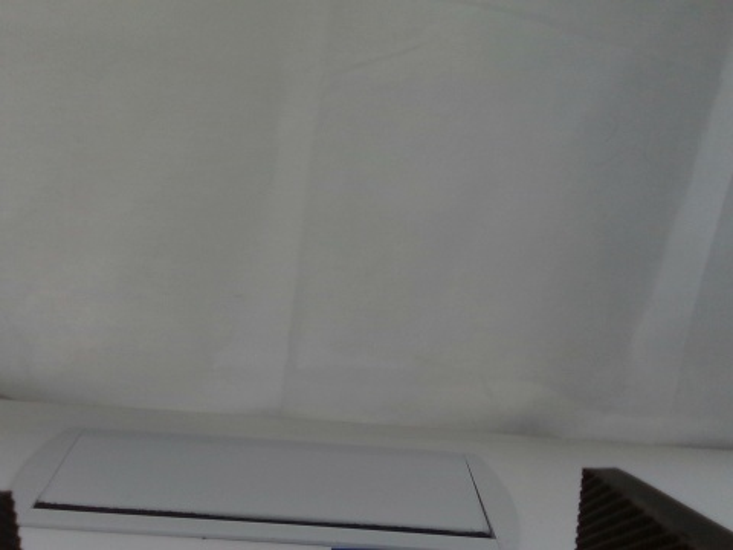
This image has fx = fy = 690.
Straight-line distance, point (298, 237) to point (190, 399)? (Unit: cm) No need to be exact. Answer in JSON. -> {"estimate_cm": 17}
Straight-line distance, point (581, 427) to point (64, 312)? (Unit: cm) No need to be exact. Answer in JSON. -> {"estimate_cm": 44}
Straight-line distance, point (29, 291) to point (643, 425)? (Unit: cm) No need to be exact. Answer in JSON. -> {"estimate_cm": 52}
